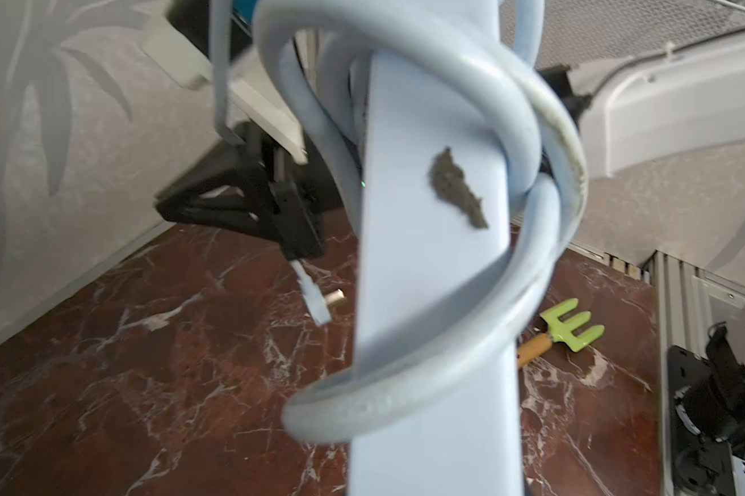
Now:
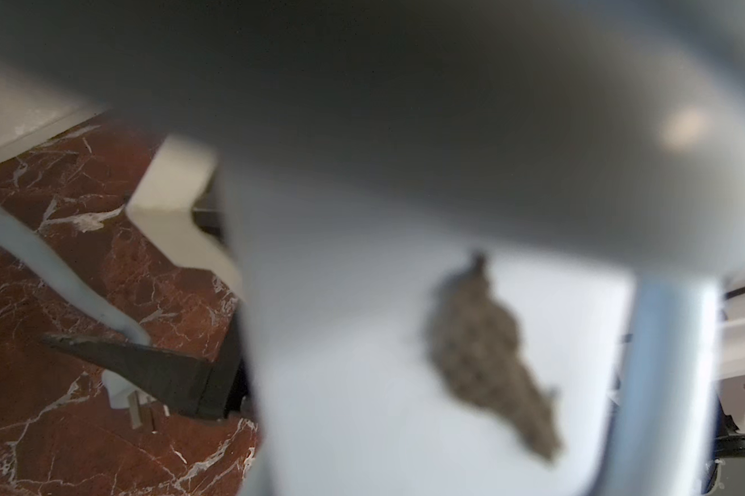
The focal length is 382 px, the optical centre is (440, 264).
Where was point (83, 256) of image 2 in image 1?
[153, 351]
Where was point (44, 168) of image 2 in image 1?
[117, 285]
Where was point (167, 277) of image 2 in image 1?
[224, 356]
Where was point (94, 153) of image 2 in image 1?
[156, 266]
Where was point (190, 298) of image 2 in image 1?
[246, 371]
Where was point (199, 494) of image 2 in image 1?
out of view
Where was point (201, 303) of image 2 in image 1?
[257, 374]
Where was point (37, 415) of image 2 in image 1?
[125, 493]
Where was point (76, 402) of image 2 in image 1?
[158, 477]
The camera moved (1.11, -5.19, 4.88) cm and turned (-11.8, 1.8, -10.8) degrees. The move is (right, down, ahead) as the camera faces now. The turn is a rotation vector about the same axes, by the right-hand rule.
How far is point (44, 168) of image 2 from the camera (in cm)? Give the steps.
Same point in image 1: (117, 285)
Lens distortion: small
With the camera's turn undone = (117, 285) rotated by (11.8, -1.8, 10.8) degrees = (96, 140)
Disparity in x = 96 − 44 = 52 px
Pixels from centre = 96 − 440 = -344 px
Depth = (focal length × move right − pixels from centre × move ahead) / disparity = (382 × 1.11 − (-344) × 4.88) / 52 = (424.02 − (-1678.72)) / 52 = 2102.74 / 52 = 40.4 cm
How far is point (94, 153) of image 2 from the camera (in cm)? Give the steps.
Same point in image 1: (156, 266)
Lens distortion: small
With the camera's turn undone = (156, 266) rotated by (11.8, -1.8, 10.8) degrees = (139, 127)
Disparity in x = 139 − 94 = 45 px
Pixels from centre = 139 − 440 = -301 px
Depth = (focal length × move right − pixels from centre × move ahead) / disparity = (382 × 1.11 − (-301) × 4.88) / 45 = (424.02 − (-1468.88)) / 45 = 1892.9 / 45 = 42.1 cm
